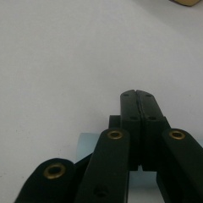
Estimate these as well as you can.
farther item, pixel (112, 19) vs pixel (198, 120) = pixel (112, 19)
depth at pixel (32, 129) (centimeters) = 13.1
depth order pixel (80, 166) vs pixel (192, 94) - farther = pixel (192, 94)
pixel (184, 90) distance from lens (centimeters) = 13.8
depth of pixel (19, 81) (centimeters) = 15.1
